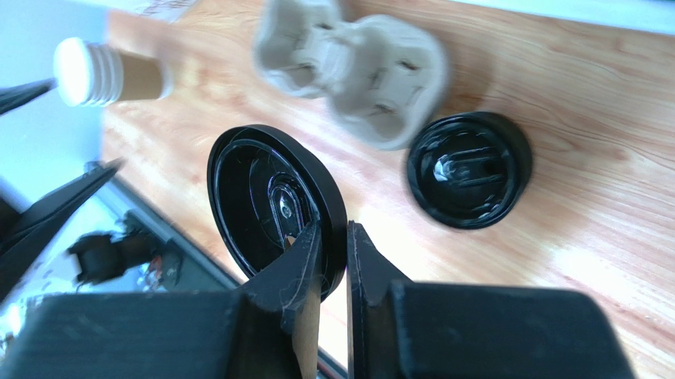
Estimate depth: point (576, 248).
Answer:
29.0 cm
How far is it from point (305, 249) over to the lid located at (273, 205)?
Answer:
7.5 cm
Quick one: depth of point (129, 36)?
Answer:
62.8 cm
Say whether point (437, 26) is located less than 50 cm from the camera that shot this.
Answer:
yes
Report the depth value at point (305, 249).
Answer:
10.5 cm
